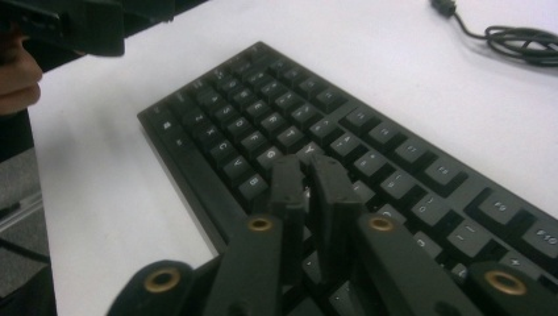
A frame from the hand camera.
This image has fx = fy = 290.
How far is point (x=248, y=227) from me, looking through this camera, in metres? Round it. About 0.07 m from the camera.
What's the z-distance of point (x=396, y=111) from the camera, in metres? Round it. Point (x=396, y=111) sits about 0.20 m away.
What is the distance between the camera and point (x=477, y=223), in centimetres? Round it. 13 cm.
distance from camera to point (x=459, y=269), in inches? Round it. That's 5 in.
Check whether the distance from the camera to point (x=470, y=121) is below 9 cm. No.
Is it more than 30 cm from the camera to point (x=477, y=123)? No.
